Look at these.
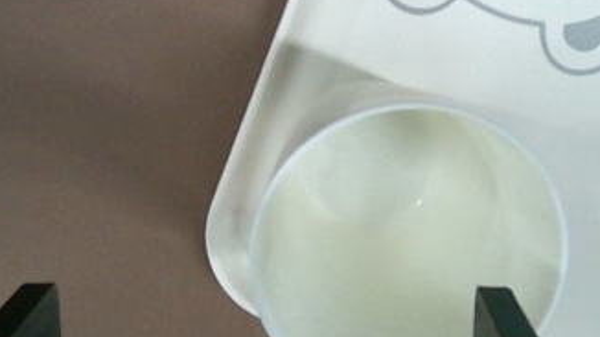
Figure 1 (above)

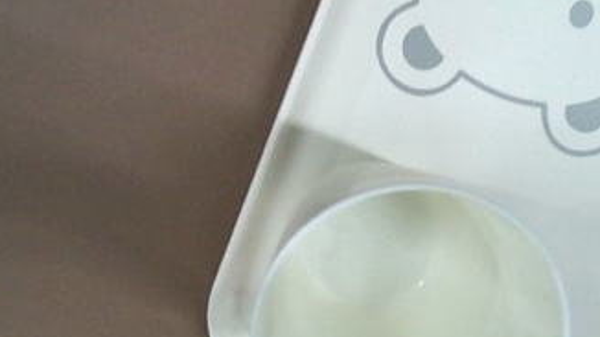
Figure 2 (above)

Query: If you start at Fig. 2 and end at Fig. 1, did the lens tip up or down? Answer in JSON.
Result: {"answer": "down"}
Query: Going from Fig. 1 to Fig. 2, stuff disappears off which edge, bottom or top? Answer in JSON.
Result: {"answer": "bottom"}
